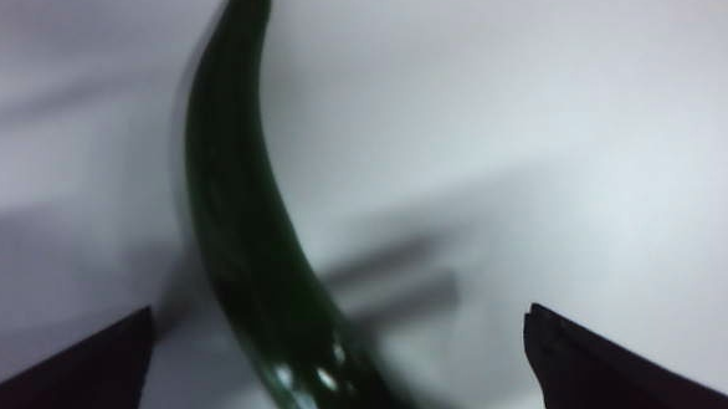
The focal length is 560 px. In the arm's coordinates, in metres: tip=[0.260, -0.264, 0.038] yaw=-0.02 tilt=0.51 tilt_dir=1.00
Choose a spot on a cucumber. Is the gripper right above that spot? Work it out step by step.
Cucumber: at (263, 262)
Going straight down, the gripper lands at: (339, 326)
Offset right in the picture ≈ -0.019 m
Offset up in the picture ≈ 0.016 m
Picture right, in the arm's axes = (cos(yaw), sin(yaw)) = (cos(-0.02), sin(-0.02)) = (1.000, -0.020)
Picture up, in the arm's axes = (-sin(yaw), cos(yaw)) = (0.020, 1.000)
Move = offset right · picture right + offset up · picture up = -0.019 · (1.000, -0.020) + 0.016 · (0.020, 1.000) = (-0.019, 0.016) m
New position = tip + move = (0.260, -0.264) + (-0.019, 0.016) = (0.241, -0.248) m
Length of the move = √((-0.019)² + 0.016²) = 0.025 m
Lined up (within 0.02 m)? 0.025 ≥ 0.02, so no
